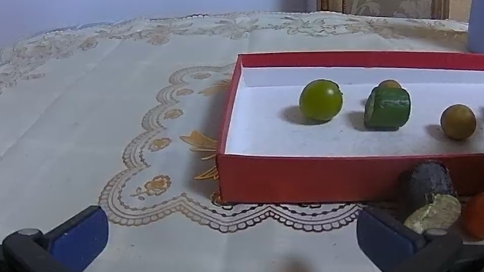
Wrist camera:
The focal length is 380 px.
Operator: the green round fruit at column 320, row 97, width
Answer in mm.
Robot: 35 mm.
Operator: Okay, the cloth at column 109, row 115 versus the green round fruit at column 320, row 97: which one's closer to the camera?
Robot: The green round fruit.
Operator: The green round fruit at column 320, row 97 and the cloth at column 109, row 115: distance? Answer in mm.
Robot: 193 mm.
